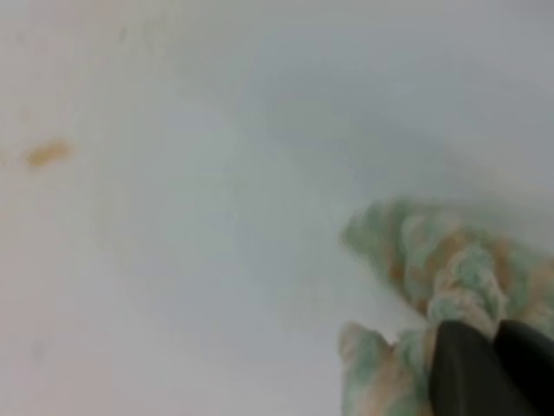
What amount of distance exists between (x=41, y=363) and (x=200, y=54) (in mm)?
173

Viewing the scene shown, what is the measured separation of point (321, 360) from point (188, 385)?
59 millimetres

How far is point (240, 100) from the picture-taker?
0.912ft

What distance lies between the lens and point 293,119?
275 millimetres

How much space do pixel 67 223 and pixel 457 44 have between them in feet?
0.74

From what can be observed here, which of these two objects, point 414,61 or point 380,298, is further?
point 414,61

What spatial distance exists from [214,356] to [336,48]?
0.575 ft

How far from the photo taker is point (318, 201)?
25.7 cm

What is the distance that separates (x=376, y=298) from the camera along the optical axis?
0.696 feet

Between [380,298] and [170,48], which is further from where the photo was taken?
[170,48]

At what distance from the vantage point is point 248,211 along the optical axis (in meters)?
0.26

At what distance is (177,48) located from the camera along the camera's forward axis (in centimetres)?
28.7

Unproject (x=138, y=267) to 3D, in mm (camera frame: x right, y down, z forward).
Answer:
(-60, 20, 245)

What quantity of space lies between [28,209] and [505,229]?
228mm

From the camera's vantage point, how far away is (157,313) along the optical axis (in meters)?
0.24

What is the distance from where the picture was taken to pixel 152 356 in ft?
0.76

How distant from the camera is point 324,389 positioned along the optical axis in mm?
227

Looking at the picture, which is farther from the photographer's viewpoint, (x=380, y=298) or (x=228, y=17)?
(x=228, y=17)

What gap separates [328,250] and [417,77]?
0.11 metres

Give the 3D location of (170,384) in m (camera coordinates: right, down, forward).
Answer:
(-0.042, 0.069, 0.228)

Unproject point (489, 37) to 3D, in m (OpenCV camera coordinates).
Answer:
(0.122, -0.102, 0.292)
